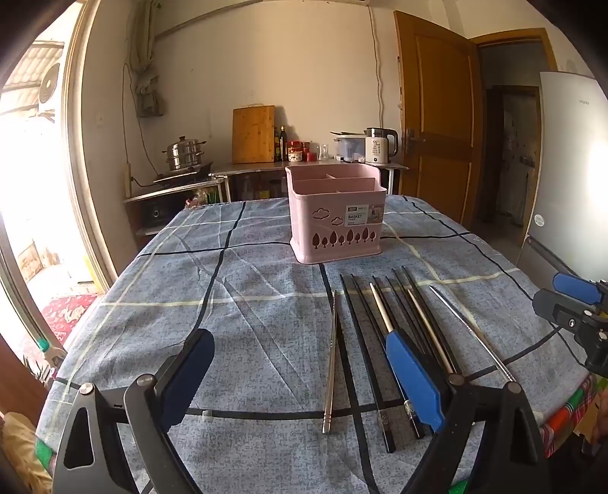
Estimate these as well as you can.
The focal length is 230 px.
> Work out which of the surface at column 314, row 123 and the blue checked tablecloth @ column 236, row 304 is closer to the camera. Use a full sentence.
Looking at the surface at column 314, row 123 and the blue checked tablecloth @ column 236, row 304, what sits nearer the lens is the blue checked tablecloth @ column 236, row 304.
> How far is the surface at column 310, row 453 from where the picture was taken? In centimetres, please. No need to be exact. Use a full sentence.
From the viewpoint of this photo, the surface at column 310, row 453 is 13 cm away.
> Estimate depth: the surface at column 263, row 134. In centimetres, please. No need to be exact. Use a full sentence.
The surface at column 263, row 134 lies at roughly 147 cm from the camera.
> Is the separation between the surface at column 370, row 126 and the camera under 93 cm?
no
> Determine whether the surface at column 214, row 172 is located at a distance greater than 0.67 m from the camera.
yes
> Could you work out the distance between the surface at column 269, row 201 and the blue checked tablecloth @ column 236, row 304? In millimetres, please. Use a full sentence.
The distance from the surface at column 269, row 201 to the blue checked tablecloth @ column 236, row 304 is 447 mm.
